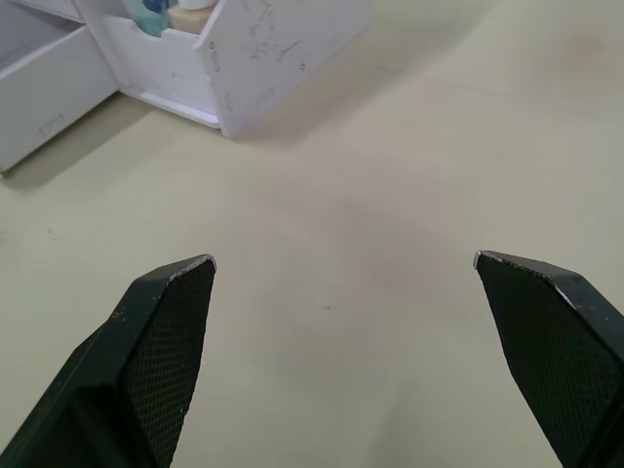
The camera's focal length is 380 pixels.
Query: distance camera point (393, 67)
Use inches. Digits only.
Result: 11.8
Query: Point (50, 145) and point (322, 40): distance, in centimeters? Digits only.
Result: 22.3
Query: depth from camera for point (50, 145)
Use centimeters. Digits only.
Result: 28.6
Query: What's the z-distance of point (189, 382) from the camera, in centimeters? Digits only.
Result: 7.9
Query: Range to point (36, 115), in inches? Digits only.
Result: 10.7
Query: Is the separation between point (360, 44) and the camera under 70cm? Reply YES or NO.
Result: YES.
